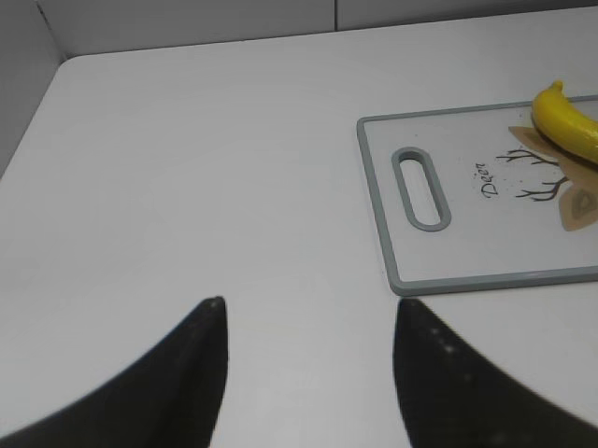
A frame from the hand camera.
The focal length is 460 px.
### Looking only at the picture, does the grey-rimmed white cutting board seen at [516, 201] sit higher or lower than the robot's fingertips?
higher

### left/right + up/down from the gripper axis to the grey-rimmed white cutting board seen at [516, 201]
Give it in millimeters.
194 to the right, 69 down

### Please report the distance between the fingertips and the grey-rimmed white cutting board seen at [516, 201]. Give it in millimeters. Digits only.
366

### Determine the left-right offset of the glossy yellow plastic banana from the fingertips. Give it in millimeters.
255 to the right

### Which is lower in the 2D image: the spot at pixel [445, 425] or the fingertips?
the spot at pixel [445, 425]

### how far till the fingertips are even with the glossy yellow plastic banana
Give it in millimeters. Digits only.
339

